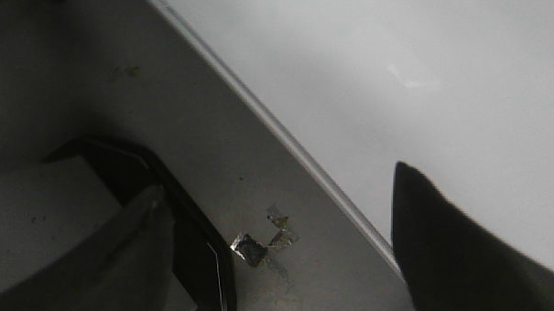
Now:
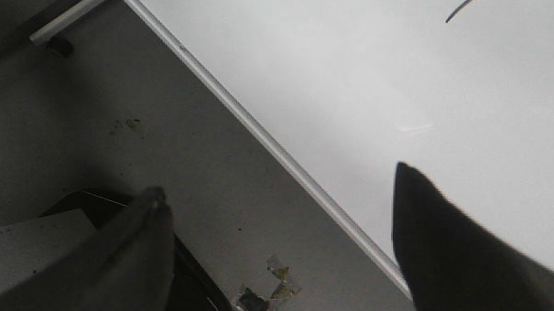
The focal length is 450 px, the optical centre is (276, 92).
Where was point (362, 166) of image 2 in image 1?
[358, 147]
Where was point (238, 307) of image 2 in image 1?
[237, 252]
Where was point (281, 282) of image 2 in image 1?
[280, 230]
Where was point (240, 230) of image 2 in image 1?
[240, 179]
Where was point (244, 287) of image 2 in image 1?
[244, 233]
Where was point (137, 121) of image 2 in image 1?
[137, 68]
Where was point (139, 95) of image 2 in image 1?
[138, 42]
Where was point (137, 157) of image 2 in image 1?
[138, 105]
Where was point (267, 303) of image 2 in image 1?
[266, 249]
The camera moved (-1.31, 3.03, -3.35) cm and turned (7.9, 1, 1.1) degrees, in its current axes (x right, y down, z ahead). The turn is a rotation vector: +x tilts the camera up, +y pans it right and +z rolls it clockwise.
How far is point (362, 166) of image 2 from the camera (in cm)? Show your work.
Same point in image 1: (358, 147)
Lens distortion: small
With the camera's turn undone = (358, 147) rotated by (-7.9, -1, -1.1) degrees = (354, 210)
Disparity in y = 210 − 166 = 44 px
Pixels from centre = 210 − 92 = 118 px
Depth = (focal length × move down − pixels from centre × move ahead) / disparity = (450 × 3.03 − 118 × (-3.35)) / 44 = (1363.5 − (-395.3)) / 44 = 1758.8 / 44 = 40.0 cm
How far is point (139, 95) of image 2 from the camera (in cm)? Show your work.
Same point in image 1: (138, 42)
Lens distortion: small
With the camera's turn undone = (138, 42) rotated by (-7.9, -1, -1.1) degrees = (130, 107)
Disparity in y = 107 − 95 = 12 px
Pixels from centre = 107 − 92 = 15 px
Depth = (focal length × move down − pixels from centre × move ahead) / disparity = (450 × 3.03 − 15 × (-3.35)) / 12 = (1363.5 − (-50.25)) / 12 = 1413.75 / 12 = 117.8 cm
